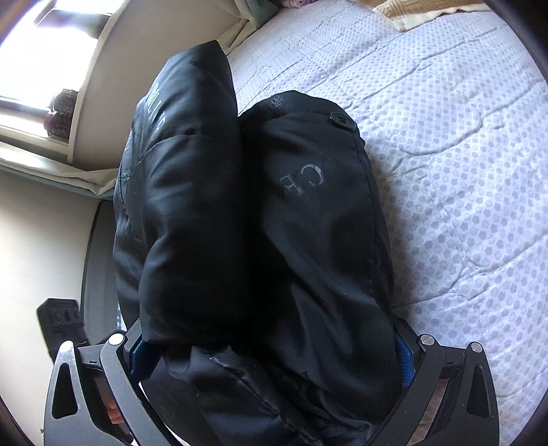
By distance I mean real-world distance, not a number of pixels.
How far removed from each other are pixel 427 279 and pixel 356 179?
2.33 inches

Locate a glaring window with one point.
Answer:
[38,45]

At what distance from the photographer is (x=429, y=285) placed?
7.7 centimetres

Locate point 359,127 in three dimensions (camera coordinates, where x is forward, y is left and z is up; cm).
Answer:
(12.9, -6.4, 7.7)

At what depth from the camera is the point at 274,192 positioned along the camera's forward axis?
83 millimetres

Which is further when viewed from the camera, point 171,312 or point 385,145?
point 385,145

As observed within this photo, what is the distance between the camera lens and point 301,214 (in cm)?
7.7

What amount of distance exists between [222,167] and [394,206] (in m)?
0.090

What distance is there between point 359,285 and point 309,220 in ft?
0.099

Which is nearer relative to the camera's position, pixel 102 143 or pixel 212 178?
pixel 212 178

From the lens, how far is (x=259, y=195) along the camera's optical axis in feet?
0.281

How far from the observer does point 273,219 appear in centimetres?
8.1

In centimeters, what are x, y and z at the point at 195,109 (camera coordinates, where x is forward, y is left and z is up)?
(7.9, 3.3, 5.6)

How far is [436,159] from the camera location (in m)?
0.086

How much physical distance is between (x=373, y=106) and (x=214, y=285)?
157 mm

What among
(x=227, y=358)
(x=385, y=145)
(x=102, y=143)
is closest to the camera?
(x=227, y=358)

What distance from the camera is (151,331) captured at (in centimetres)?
6.7

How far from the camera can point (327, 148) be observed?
3.25 inches
